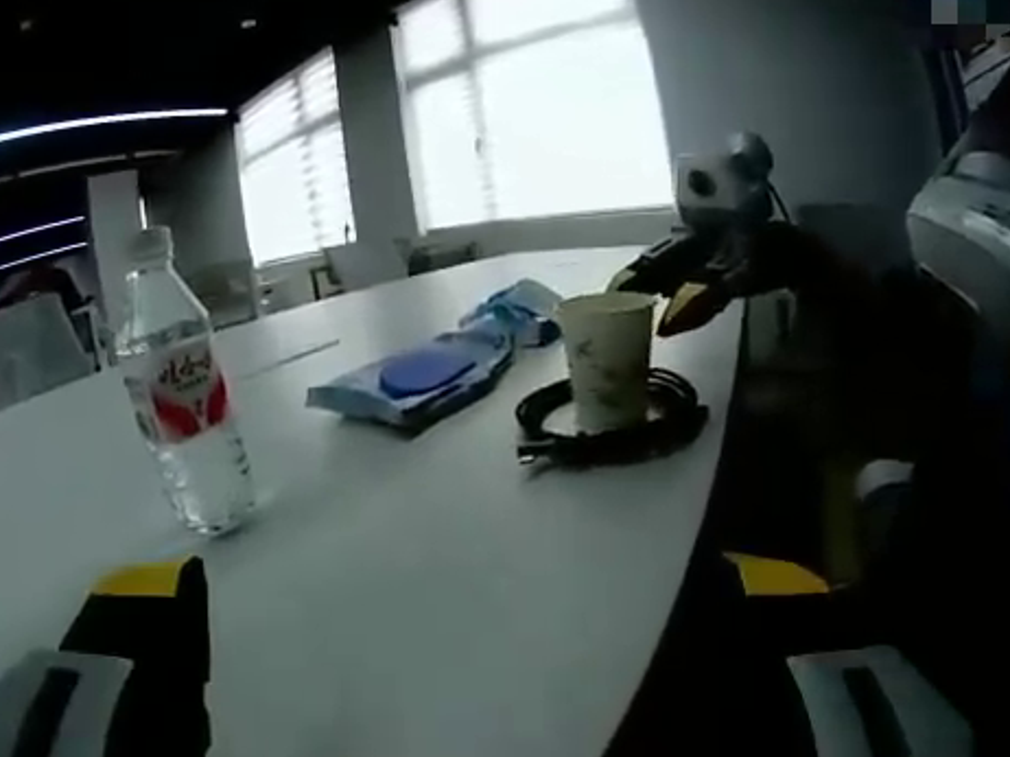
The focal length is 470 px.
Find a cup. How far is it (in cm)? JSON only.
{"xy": [606, 329], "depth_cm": 27.9}
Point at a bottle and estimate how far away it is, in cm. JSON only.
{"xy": [175, 381], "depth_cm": 20.2}
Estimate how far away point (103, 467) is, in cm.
33.0
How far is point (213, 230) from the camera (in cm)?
486.7
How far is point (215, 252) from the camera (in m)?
4.942
